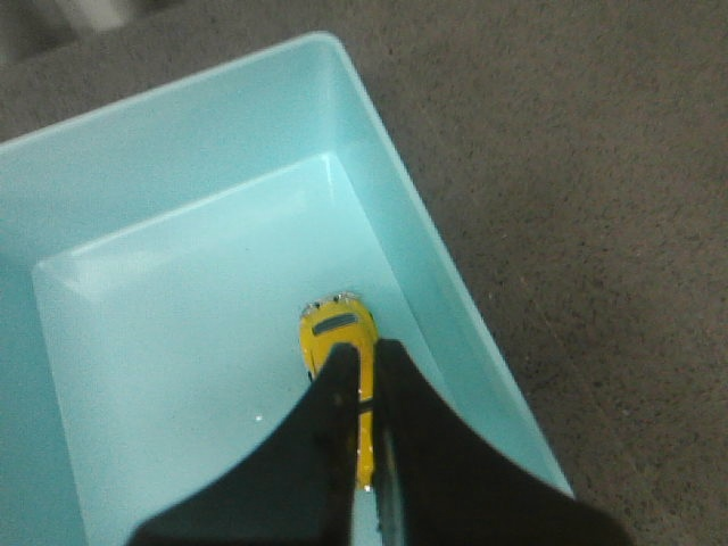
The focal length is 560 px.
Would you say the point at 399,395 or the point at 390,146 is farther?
the point at 390,146

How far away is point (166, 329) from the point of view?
0.347m

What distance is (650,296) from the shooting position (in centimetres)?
35.2

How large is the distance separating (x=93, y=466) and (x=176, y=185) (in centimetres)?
17.3

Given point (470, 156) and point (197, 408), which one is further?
point (470, 156)

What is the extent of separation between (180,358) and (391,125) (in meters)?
0.212

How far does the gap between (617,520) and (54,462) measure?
0.305 m

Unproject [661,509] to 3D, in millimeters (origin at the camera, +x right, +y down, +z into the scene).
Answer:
(161, 141, 308)

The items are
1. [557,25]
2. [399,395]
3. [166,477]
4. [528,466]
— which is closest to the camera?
[399,395]

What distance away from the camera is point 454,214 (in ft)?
1.234

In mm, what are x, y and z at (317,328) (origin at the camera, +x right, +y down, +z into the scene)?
(-26, 44, 314)

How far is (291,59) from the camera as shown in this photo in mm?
314

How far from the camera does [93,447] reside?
0.323 meters

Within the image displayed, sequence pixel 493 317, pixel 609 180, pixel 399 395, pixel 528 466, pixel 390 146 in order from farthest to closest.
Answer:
pixel 609 180 → pixel 493 317 → pixel 390 146 → pixel 528 466 → pixel 399 395

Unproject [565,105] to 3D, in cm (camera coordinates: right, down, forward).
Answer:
(14.6, -10.5, 40.8)

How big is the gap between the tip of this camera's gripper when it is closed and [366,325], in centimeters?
19.6

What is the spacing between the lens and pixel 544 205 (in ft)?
1.240

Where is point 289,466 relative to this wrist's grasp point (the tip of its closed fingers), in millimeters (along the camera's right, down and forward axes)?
(-9, -7, -49)

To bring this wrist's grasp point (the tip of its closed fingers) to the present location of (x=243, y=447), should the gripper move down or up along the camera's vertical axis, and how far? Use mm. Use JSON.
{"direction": "down", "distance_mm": 79}

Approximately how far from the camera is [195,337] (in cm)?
34.4

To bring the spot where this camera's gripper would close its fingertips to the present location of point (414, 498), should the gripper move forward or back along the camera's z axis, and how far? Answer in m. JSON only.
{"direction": "back", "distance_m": 0.057}

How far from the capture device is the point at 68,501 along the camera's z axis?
0.306m

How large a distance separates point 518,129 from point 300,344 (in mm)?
218

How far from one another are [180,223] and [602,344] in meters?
0.278

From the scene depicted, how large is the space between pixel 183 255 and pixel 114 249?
0.045m

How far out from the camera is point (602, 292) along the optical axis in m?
0.354

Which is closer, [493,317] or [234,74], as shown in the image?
[234,74]
